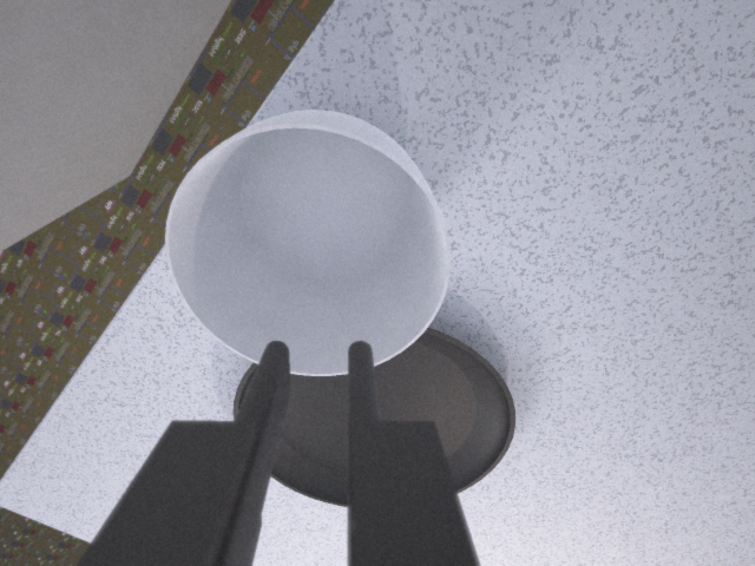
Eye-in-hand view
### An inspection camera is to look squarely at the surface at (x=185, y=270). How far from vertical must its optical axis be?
approx. 89 deg

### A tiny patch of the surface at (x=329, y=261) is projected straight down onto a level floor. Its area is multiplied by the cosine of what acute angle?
approx. 0 deg

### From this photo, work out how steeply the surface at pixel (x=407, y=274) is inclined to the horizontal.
approx. 81 deg

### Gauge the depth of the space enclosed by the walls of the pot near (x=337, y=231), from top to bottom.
approx. 9.2 cm

